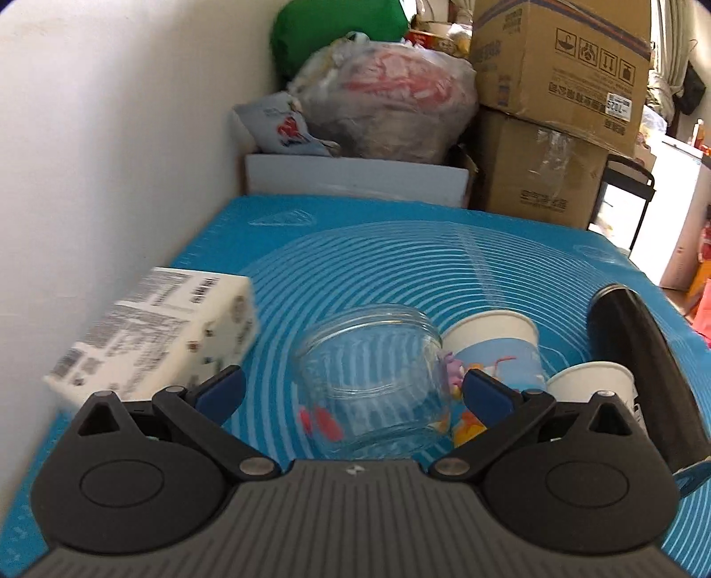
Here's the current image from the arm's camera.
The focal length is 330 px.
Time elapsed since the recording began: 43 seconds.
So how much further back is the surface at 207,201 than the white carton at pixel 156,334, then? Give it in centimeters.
25.8 cm
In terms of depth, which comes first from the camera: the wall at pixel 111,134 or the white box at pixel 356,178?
the wall
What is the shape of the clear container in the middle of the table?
The clear container is roughly cylindrical.
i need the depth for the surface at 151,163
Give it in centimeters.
27.5 cm
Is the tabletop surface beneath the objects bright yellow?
No, it is blue.
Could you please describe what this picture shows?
The picture shows a black gripper in front of a blue tabletop holding a clear container, cups, a dark cylindrical object and a white package, with cardboard boxes and bags in the background.
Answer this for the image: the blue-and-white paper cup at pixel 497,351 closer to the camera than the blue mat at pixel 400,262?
yes
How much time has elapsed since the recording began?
43 seconds.
